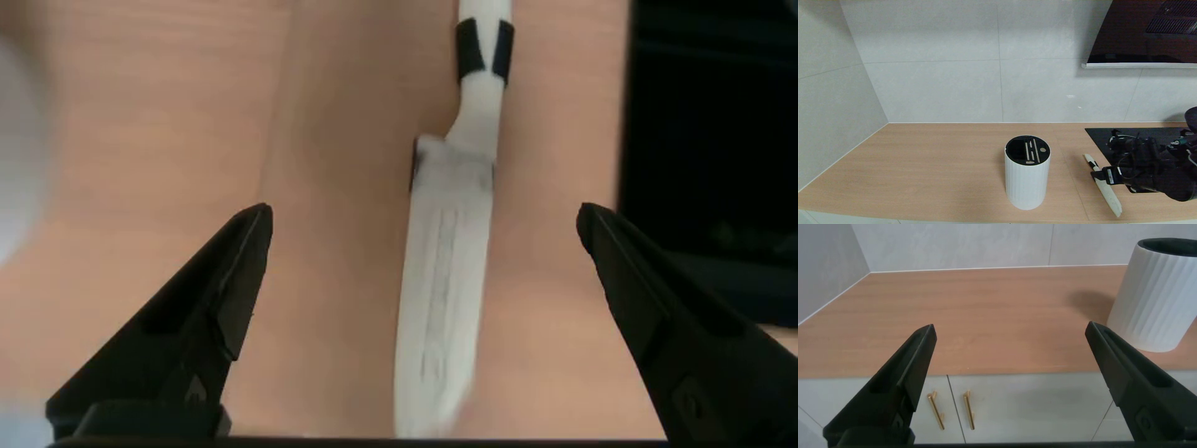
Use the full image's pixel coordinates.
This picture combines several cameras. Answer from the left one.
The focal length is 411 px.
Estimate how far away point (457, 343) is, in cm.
20.4
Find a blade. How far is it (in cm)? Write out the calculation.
Pixel: (442, 287)
Edges: (409, 213), (490, 223)
Size in pixels = √((490 - 409)² + (223 - 213)²) = 82 px
True size ≈ 4.3 cm
Depth = focal length × true size / size in pixels = 411 × 4.3 / 82 = 21.6 cm
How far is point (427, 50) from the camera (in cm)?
23.7
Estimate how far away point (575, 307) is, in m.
0.21
